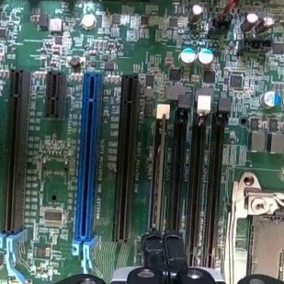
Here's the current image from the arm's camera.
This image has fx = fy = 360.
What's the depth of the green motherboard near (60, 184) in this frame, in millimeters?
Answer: 202 millimetres
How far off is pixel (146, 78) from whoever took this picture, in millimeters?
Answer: 200 millimetres
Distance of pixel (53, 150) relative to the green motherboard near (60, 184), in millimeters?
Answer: 19 millimetres
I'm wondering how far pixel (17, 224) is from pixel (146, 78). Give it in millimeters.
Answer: 107 millimetres
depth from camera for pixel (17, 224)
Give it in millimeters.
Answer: 197 millimetres
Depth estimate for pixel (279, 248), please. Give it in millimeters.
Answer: 197 millimetres
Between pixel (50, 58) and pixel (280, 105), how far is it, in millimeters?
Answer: 130 millimetres
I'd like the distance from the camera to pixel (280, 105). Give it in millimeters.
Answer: 199 millimetres
